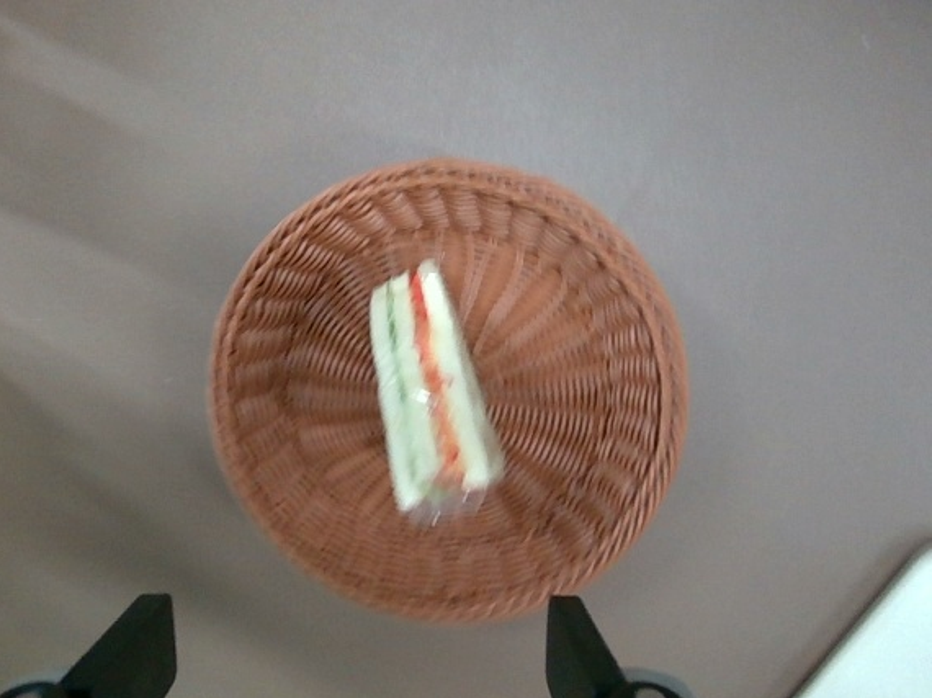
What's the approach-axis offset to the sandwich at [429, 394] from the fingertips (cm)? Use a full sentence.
For the fingertips to be even with the sandwich at [429, 394], the arm must advance 18.9 cm.

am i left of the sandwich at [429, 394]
Yes

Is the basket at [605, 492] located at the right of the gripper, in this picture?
Yes

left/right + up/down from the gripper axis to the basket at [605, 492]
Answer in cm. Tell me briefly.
Move the gripper 14.0 cm right and 4.9 cm down.

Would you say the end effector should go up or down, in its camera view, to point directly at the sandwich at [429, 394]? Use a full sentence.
Seen from the hand camera, aiming at the sandwich at [429, 394] calls for a shift up.

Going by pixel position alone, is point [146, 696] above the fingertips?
No.

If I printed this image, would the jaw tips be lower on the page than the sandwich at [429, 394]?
Yes.

